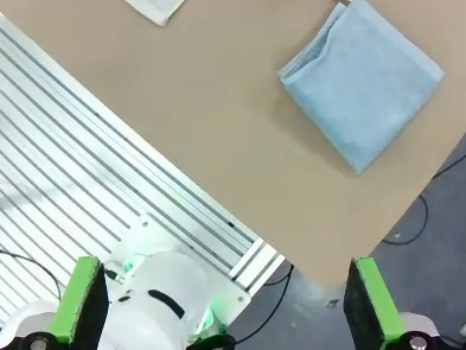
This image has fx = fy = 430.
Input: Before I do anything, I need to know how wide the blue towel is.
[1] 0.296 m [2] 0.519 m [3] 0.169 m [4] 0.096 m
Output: [3] 0.169 m
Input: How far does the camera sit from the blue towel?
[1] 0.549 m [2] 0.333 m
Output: [1] 0.549 m
